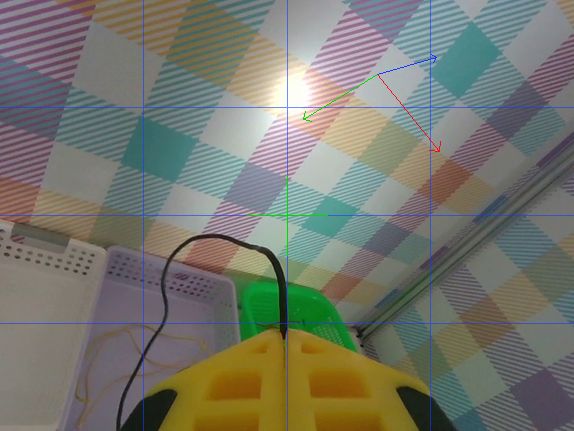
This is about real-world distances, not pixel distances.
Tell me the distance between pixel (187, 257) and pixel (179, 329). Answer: 13.7 cm
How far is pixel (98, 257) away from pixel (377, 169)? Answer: 52.4 cm
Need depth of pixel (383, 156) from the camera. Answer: 63.8 cm
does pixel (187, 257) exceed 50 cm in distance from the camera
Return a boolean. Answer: true
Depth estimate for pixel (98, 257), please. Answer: 60.6 cm
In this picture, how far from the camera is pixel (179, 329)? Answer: 67.1 cm
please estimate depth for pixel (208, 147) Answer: 54.5 cm
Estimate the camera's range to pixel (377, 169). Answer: 65.6 cm
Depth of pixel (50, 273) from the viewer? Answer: 60.2 cm
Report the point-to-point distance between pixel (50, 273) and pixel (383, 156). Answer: 62.1 cm
